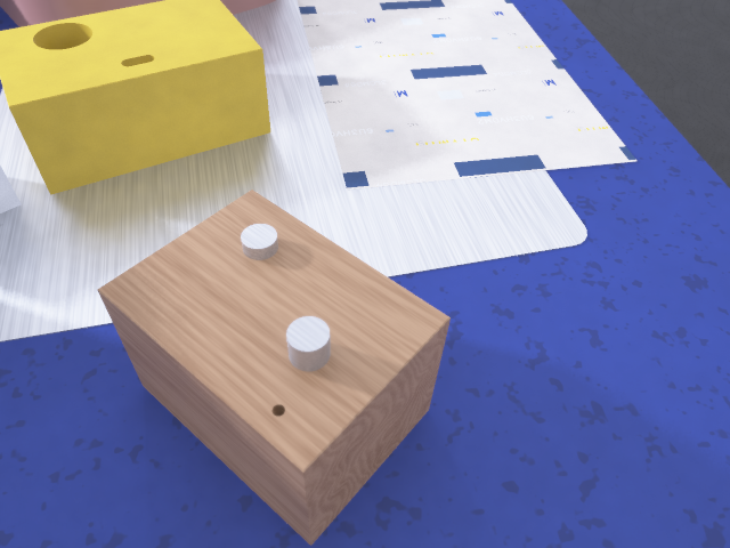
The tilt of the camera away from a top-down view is 42°.
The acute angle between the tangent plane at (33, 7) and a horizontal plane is 89°.
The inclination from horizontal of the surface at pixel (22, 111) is 89°.
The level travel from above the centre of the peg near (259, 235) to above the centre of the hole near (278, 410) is 7.7 cm.
